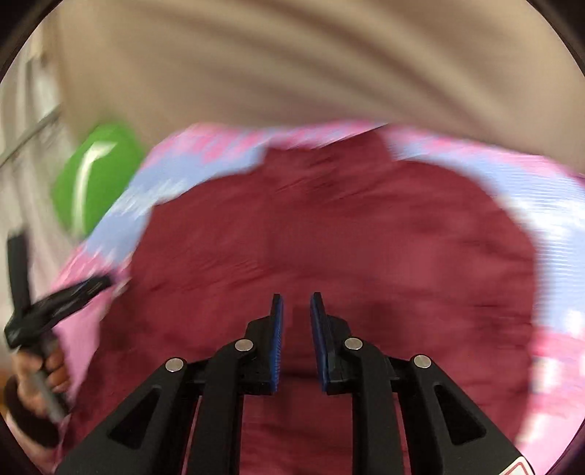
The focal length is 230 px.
Question: depth from camera for pixel [242, 132]
[centimetres]
Answer: Estimated at 36.2 cm.

Question: the depth at pixel [366, 71]? [centimetres]
Answer: Estimated at 20.1 cm.

Question: I need to know: is pixel [366, 117] over 40 cm from the camera?
Answer: No.

